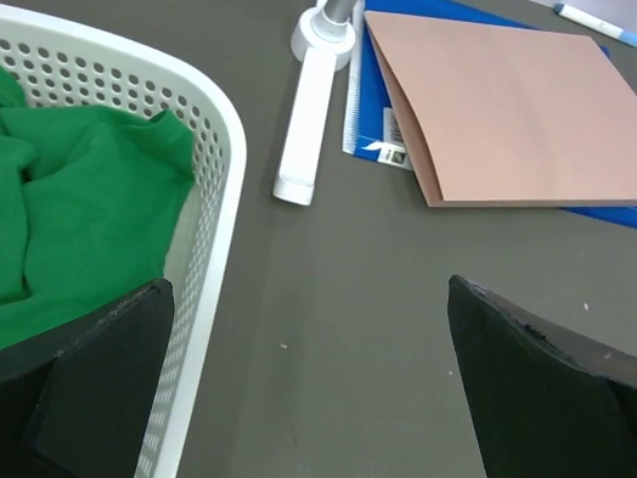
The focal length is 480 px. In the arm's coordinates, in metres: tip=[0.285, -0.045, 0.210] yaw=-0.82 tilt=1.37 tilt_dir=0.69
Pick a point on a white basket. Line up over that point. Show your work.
White basket: at (220, 153)
Spot straight below the gripper: (231, 388)
Error right in the picture ≈ -0.026 m
Error up in the picture ≈ 0.134 m
Picture right, in the arm's axes = (cos(yaw), sin(yaw)) = (cos(-0.82), sin(-0.82)) = (0.682, -0.731)
Picture up, in the arm's axes = (-sin(yaw), cos(yaw)) = (0.731, 0.682)
Move = error right * picture right + error up * picture up = -0.026 * (0.682, -0.731) + 0.134 * (0.731, 0.682) = (0.080, 0.110) m
Goal = tip + move = (0.285, -0.045) + (0.080, 0.110) = (0.365, 0.065) m
Distance to move = sqrt(0.080^2 + 0.110^2) = 0.136 m
Already lined up (within 0.02 m)? 0.136 >= 0.02, so no
